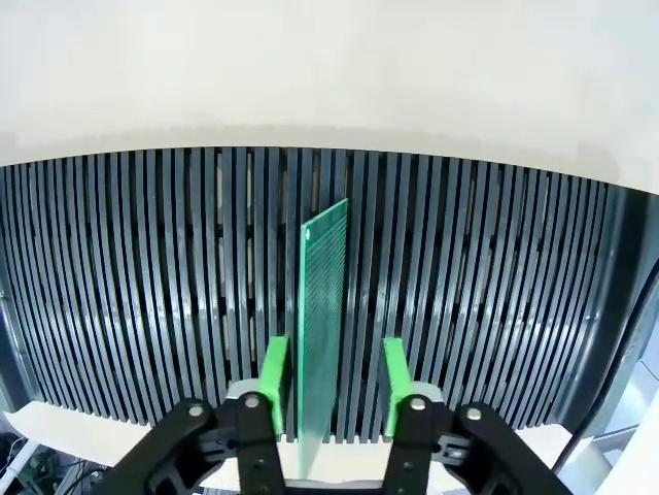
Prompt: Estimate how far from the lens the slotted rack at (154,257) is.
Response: 7.2 in

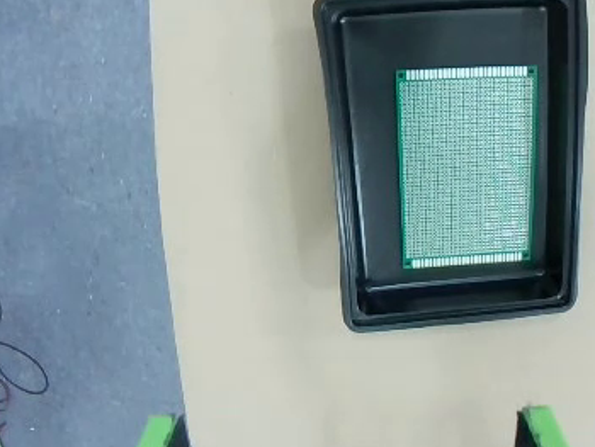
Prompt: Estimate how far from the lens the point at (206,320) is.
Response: 15.6 in

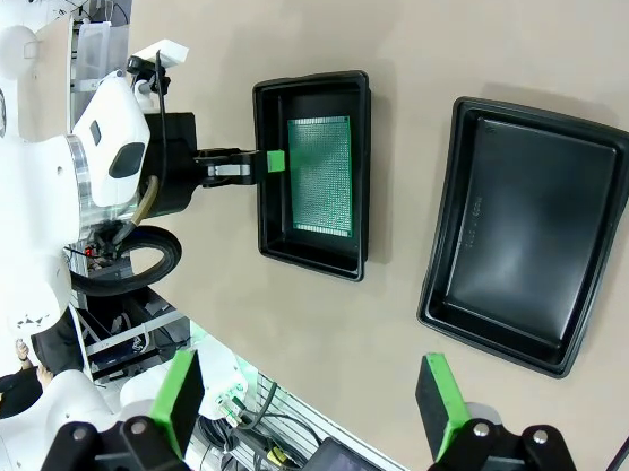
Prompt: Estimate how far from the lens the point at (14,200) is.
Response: 8.6 in

